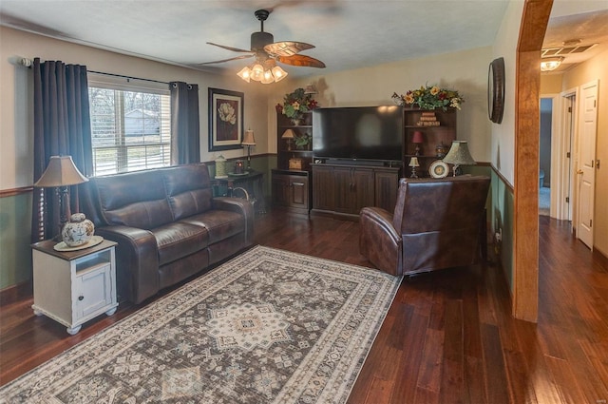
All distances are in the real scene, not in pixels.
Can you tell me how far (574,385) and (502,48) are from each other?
330 centimetres

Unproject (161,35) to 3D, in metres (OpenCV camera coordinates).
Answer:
(-1.45, -1.68, 3.63)

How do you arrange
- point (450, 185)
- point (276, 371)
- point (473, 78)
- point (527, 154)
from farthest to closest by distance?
point (473, 78)
point (450, 185)
point (527, 154)
point (276, 371)

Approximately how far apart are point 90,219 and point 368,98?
4500 millimetres

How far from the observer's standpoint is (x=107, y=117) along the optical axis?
411cm

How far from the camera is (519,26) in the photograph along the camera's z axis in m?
2.64

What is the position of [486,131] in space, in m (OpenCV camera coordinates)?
(2.67, -1.03, 5.24)

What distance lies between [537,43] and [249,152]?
4735 mm

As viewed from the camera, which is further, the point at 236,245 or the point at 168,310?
the point at 236,245

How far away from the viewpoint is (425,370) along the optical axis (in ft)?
7.11

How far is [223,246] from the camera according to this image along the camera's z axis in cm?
401

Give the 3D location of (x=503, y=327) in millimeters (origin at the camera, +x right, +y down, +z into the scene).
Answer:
(1451, 914, 2619)

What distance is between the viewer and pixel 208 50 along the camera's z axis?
14.2 feet

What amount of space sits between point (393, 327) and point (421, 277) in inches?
42.5

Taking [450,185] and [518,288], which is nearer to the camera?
[518,288]

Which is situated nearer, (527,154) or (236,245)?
(527,154)

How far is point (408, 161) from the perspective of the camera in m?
5.71

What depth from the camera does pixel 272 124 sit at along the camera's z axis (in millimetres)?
7023

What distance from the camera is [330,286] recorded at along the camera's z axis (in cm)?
338

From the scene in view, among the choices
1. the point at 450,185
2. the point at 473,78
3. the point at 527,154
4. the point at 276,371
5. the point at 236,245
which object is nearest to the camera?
the point at 276,371

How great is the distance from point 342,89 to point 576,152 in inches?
141

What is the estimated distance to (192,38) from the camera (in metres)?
3.80

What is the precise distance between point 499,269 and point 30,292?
180 inches
